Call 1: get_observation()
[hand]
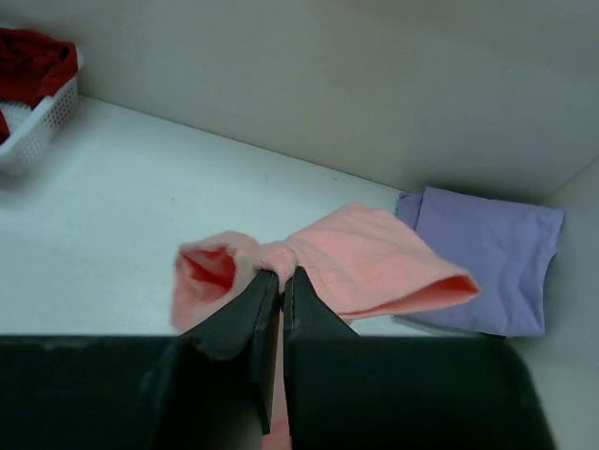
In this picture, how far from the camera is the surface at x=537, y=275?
60.4 centimeters.
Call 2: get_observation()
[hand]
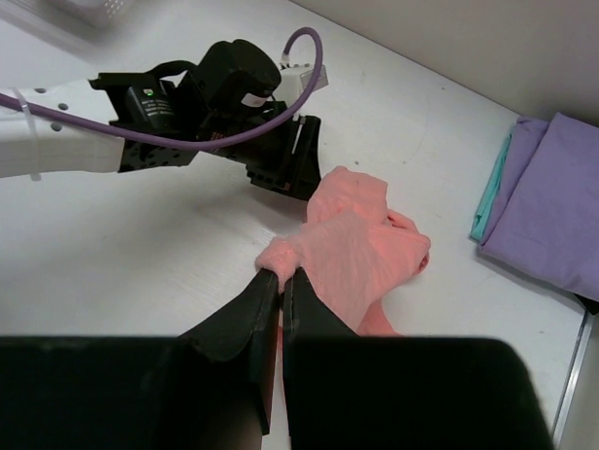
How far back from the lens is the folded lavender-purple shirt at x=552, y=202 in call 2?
51.7 centimeters.
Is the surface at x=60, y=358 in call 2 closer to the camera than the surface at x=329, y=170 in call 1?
Yes.
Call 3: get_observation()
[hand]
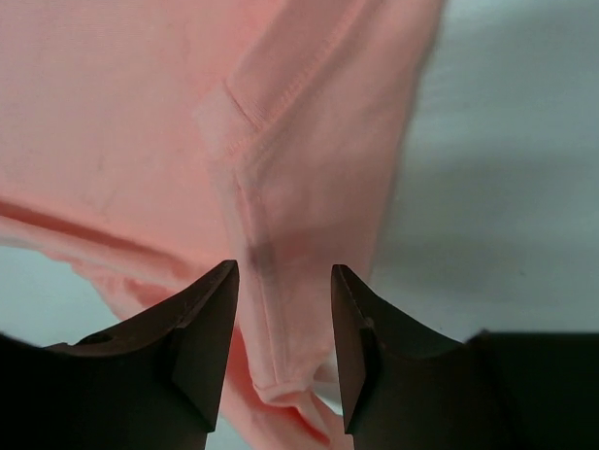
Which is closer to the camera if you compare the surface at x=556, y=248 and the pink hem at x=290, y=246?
The surface at x=556, y=248.
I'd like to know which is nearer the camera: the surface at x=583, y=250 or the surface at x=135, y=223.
The surface at x=583, y=250.
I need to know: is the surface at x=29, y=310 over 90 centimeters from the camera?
No.
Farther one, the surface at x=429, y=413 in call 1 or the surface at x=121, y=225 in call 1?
The surface at x=121, y=225 in call 1.
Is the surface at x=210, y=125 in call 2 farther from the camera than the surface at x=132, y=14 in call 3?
Yes.
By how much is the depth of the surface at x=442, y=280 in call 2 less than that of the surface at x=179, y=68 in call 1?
8.5 centimeters.
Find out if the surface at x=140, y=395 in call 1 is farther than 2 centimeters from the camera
Yes.
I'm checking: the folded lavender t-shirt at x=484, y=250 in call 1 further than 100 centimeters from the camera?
No.
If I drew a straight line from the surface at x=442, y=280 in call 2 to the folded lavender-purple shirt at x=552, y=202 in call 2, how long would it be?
18.2 centimeters.
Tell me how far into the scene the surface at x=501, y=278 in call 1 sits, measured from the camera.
59.9 centimeters.
